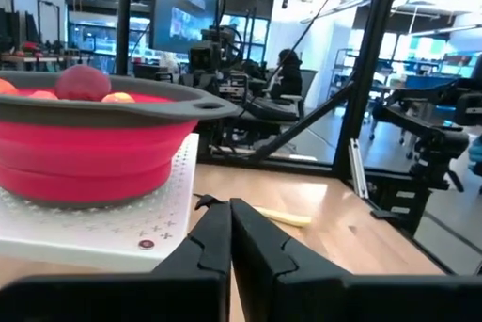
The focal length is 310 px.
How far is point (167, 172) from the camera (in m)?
0.24
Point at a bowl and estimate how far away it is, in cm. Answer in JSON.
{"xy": [82, 152], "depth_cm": 18.0}
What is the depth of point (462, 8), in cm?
428.1
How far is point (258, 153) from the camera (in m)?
0.79
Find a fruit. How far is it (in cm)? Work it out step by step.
Pixel: (82, 83)
Edges: (57, 81), (110, 84)
Apparent span = sqrt((110 - 57)^2 + (84 - 81)^2) = 53 px
Physical span: about 4.2 cm
Depth = focal length * physical span / apparent span = 310 * 4.2 / 53 = 24.6 cm
